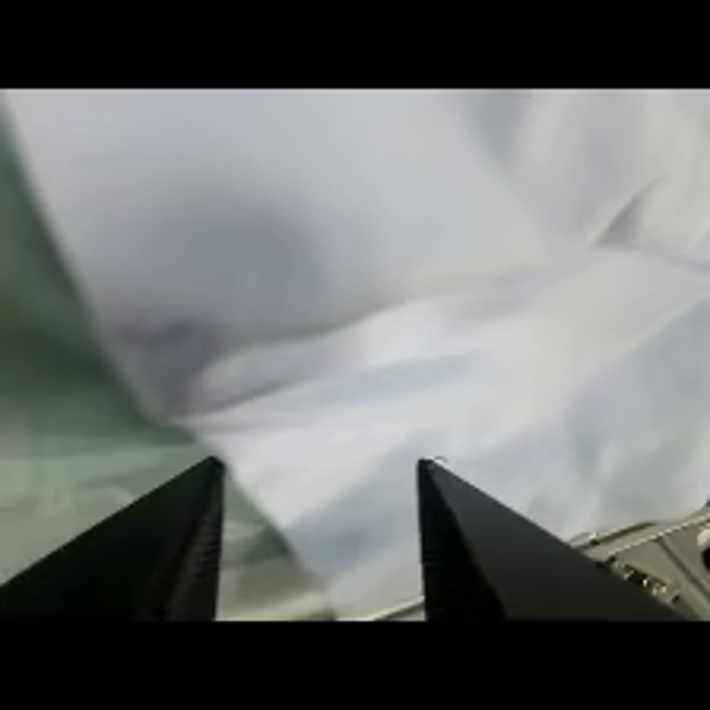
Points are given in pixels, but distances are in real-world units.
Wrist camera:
Q1. If I drew a straight line from the spot at (229, 277) to the spot at (591, 166), how long would it be? Roughly is fine. Answer in a sentence.
A1. I get 4 inches.

Q2. For this image, determine the depth of the spot at (591, 166). Roughly is fine. Tell me briefly.
A2. Roughly 7 inches.

Q3. The spot at (169, 175) is how far from the spot at (635, 518)? Roughly is fine. Tell me briefly.
A3. Best guess: 14 inches.

Q4. The spot at (635, 518) or the spot at (99, 194), farther from camera? Answer in a sentence.
A4. It's the spot at (635, 518).

Q5. What's the length of the vector from the spot at (64, 179) to the spot at (194, 226)? Roughly is fine. Answer in a sentence.
A5. I'd say 1 inch.

Q6. Which sits in front relative to the camera, the spot at (64, 179) or the spot at (229, 277)? Tell me briefly.
A6. The spot at (64, 179), I think.

Q7. Guess how far the spot at (169, 175) is from the lens. Roughly is fine. Tell me briefly.
A7. 5 inches from the camera.

Q8. Is the spot at (194, 226) less than 2 inches out from the lens? True or false?
A8. False.

